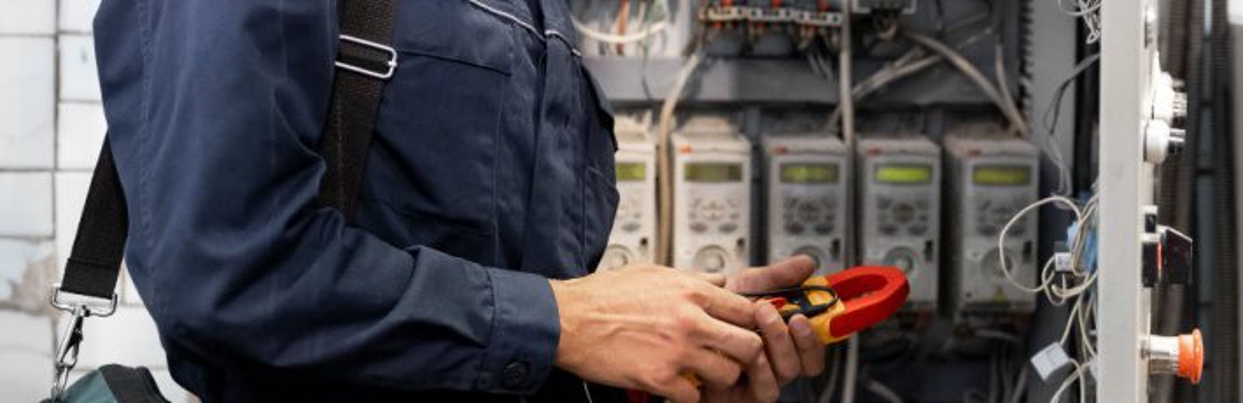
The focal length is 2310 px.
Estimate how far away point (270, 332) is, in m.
1.707
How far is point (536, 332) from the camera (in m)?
1.765
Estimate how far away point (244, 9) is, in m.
1.692
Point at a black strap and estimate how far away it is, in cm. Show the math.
Location: (98, 233)
Opposite edges: (90, 295), (107, 137)
Span in pixels = sqrt((107 - 90)**2 + (295 - 137)**2) = 159 px
Actual span ~ 13.0 cm
Depth = focal length * actual span / span in pixels = 2310 * 13.0 / 159 = 188.9 cm
